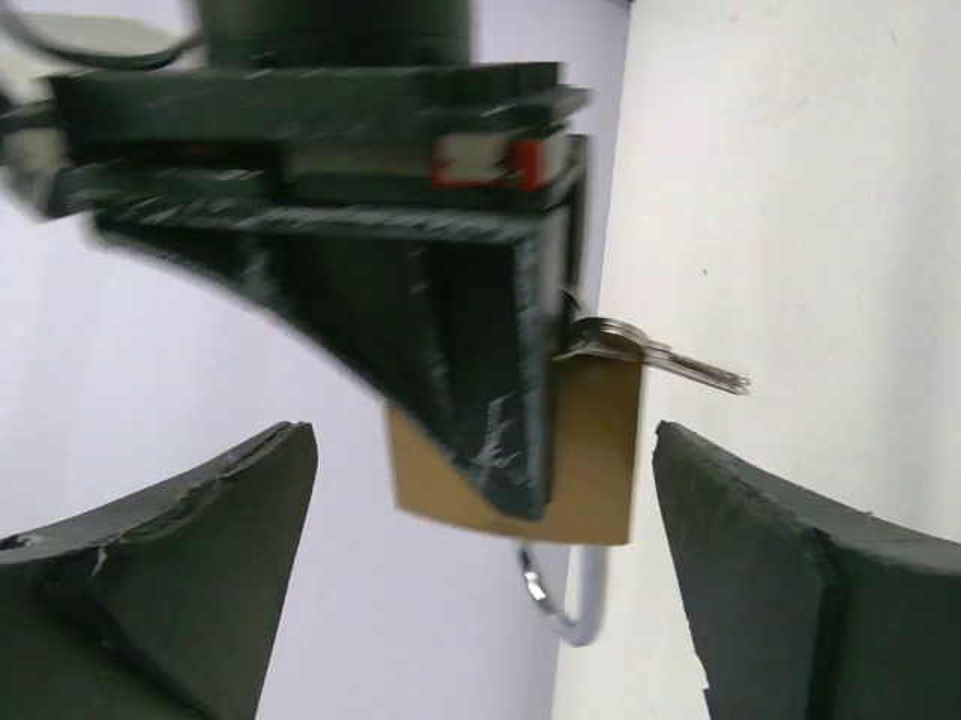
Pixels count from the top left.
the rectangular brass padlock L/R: right
